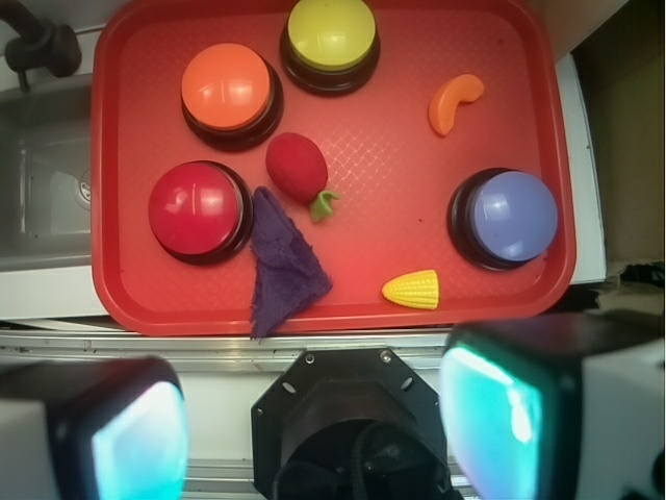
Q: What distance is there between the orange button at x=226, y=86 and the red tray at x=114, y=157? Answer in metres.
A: around 0.120 meters
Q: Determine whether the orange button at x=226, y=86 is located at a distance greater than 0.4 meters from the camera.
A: no
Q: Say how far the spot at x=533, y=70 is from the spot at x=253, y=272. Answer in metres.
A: around 0.314 meters
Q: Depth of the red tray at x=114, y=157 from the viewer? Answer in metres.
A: around 0.295 meters
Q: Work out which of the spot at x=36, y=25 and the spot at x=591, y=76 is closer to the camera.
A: the spot at x=36, y=25
